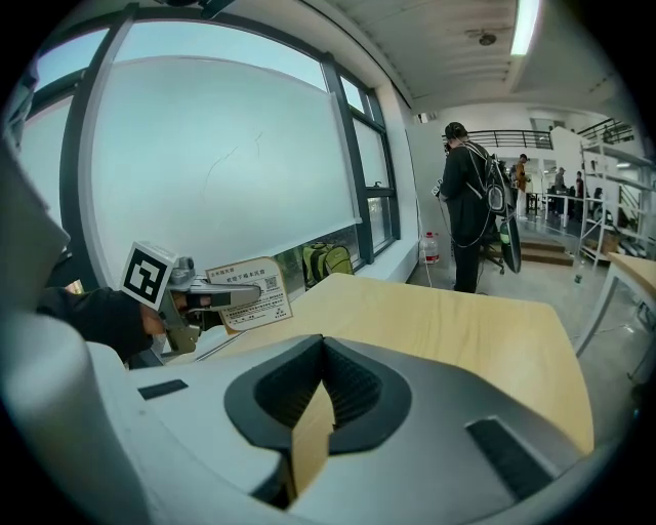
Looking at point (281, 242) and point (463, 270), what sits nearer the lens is point (281, 242).
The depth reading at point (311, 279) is 83.5 cm.
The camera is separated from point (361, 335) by 26.5 cm.
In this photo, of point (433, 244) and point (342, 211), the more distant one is point (433, 244).
